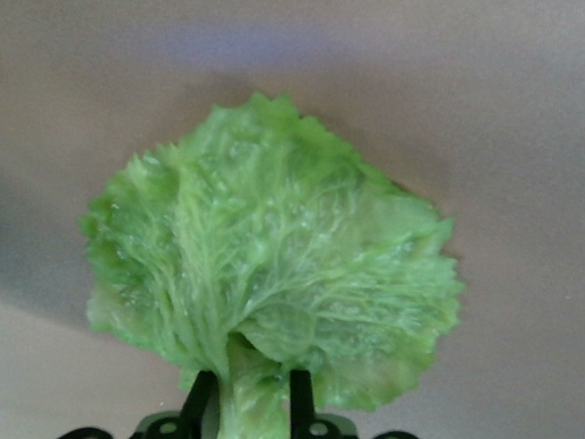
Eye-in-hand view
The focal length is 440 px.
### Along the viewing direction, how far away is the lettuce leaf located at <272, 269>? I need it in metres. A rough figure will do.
0.12m

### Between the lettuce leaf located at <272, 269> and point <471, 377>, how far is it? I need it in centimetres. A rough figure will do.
9cm

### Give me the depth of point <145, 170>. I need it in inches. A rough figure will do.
5in

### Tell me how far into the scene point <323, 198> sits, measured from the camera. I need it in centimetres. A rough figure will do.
12cm

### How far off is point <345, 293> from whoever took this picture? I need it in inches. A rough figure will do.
5in

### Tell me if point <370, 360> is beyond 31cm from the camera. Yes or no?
no

